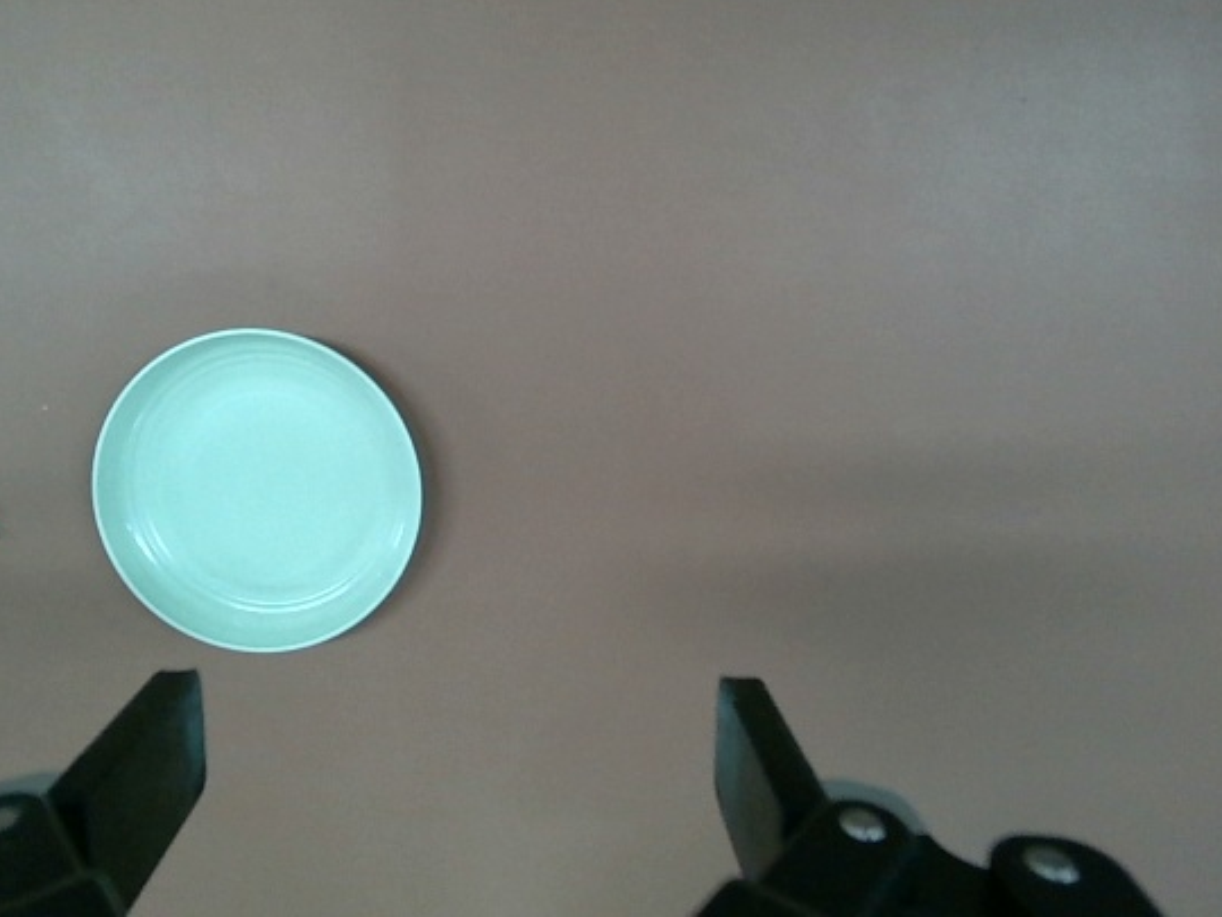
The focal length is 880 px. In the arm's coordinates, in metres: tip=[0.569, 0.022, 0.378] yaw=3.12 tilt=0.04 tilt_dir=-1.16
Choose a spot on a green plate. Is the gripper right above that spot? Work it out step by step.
Green plate: pixel (256, 490)
Spot straight below the gripper: (513, 423)
Gap right in the image ≈ -0.161 m
Gap up in the image ≈ -0.039 m
Image right, in the arm's axes = (cos(yaw), sin(yaw)) = (cos(3.12), sin(3.12)) = (-1.000, 0.022)
Image up, in the arm's axes = (-sin(yaw), cos(yaw)) = (-0.022, -1.000)
Move = gap right × image right + gap up × image up = -0.161 × (-1.000, 0.022) + (-0.039) × (-0.022, -1.000) = (0.162, 0.035) m
Target = tip + move = (0.569, 0.022) + (0.162, 0.035) = (0.731, 0.057) m
Distance to move = √(0.162² + 0.035²) = 0.166 m
Lined up (within 0.02 m)? 0.166 ≥ 0.02, so no
